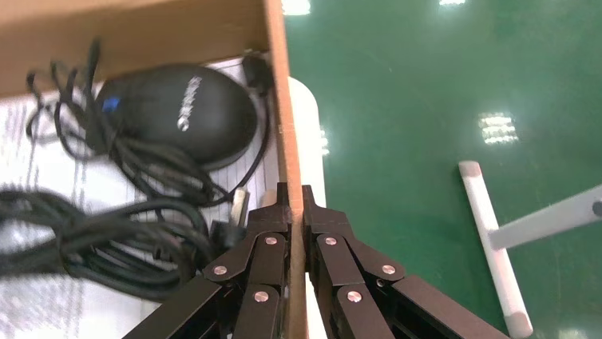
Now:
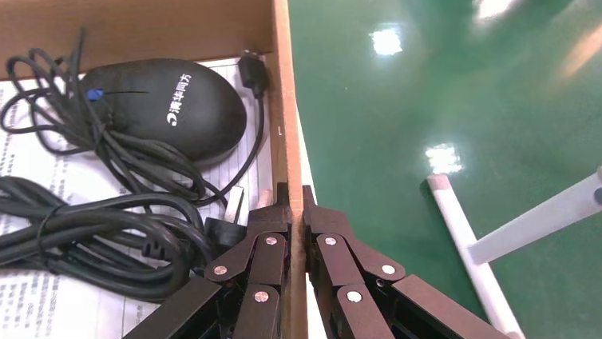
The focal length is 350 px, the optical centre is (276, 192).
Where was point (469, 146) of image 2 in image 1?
[508, 133]
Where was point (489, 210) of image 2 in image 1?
[518, 198]
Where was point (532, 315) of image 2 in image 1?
[542, 299]
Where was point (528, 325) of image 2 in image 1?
[535, 309]
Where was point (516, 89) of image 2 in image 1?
[570, 73]
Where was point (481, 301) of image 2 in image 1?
[494, 283]
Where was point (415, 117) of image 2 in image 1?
[456, 101]
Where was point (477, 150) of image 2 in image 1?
[515, 138]
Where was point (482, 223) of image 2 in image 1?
[510, 210]
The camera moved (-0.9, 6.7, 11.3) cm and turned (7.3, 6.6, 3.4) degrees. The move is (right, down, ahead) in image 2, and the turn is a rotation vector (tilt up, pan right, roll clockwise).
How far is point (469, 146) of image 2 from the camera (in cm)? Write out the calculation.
In image 1: (508, 133)
Lens distortion: small
Without the rotation = (508, 133) rotated by (-7.3, -6.6, -3.4) degrees = (449, 169)
Shift in y = 169 - 146 = 23 px
Pixels from centre = 169 - 192 = -23 px
Depth = (focal length * move down - pixels from centre * move ahead) / shift = (350 * 6.7 - (-23) * 11.3) / 23 = (2345 - (-259.9)) / 23 = 2604.9 / 23 = 113.3 cm
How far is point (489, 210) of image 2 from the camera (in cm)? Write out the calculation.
In image 1: (518, 198)
Lens distortion: small
Without the rotation = (518, 198) rotated by (-7.3, -6.6, -3.4) degrees = (465, 229)
Shift in x = 465 - 489 = -24 px
Pixels from centre = 465 - 276 = 189 px
Depth = (focal length * move right - pixels from centre * move ahead) / shift = (350 * (-0.9) - 189 * 11.3) / (-24) = (-315 - 2135.7) / (-24) = -2450.7 / (-24) = 102.1 cm
